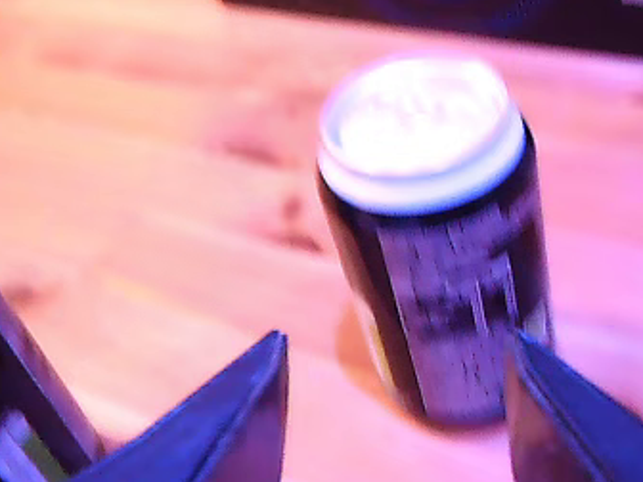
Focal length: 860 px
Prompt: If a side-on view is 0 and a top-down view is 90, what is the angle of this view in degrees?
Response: 41°

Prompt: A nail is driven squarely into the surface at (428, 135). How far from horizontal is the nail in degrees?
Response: 86°

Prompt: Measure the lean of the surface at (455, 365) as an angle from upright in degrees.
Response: 1°

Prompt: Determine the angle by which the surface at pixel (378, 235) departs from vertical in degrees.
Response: 6°

